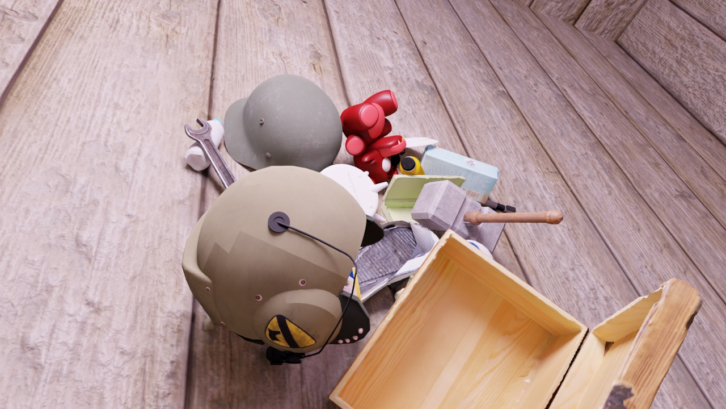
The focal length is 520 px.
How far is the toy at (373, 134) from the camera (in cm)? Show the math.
Opposite edges: (367, 98), (385, 181)
True size ≈ 17.5 cm
Size in the image = sqrt((385 - 367)^2 + (181 - 98)^2) = 85 px
Depth = focal length * true size / size in the image = 520 * 17.5 / 85 = 107.1 cm
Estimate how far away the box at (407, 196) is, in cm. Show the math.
Opposite edges: (389, 183), (462, 184)
True size ≈ 15.0 cm
Size in the image = sqrt((462 - 389)^2 + (184 - 183)^2) = 73 px
Depth = focal length * true size / size in the image = 520 * 15.0 / 73 = 106.8 cm
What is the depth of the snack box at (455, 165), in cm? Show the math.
Opposite edges: (424, 151), (493, 186)
True size ≈ 17.7 cm
Size in the image = sqrt((493 - 424)^2 + (186 - 151)^2) = 77 px
Depth = focal length * true size / size in the image = 520 * 17.7 / 77 = 119.5 cm
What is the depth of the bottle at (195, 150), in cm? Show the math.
Opposite edges: (222, 121), (189, 166)
True size ≈ 10.3 cm
Size in the image = sqrt((222 - 189)^2 + (166 - 121)^2) = 56 px
Depth = focal length * true size / size in the image = 520 * 10.3 / 56 = 95.6 cm
